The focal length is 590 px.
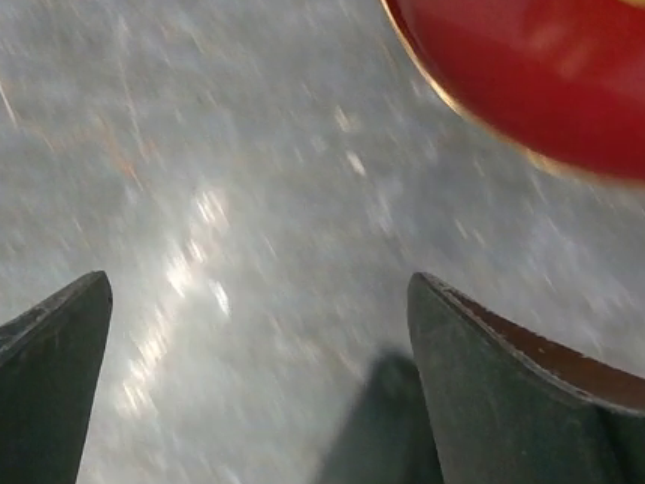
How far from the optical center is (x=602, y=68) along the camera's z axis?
0.989 ft

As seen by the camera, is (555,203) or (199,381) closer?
(555,203)

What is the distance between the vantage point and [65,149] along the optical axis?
339mm

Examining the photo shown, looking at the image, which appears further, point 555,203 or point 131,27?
point 131,27

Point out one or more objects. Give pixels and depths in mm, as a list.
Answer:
- tray (540, 45): 305 mm

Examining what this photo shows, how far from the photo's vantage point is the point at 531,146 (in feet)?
0.956

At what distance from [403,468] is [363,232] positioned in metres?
0.122

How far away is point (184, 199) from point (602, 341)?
0.755 feet

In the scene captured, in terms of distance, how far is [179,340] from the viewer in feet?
1.088

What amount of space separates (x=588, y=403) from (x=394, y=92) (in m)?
0.262

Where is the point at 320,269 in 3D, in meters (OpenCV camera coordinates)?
(-0.001, 0.015, 0.322)

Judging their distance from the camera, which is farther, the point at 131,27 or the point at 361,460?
the point at 131,27

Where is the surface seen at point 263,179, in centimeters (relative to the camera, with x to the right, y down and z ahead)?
(-3.3, -3.5, 32.5)

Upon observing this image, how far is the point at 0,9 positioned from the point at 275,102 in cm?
19.0

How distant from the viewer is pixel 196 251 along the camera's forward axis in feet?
1.083

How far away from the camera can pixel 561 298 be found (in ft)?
1.014

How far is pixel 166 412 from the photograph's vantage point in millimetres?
333

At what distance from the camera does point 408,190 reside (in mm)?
316
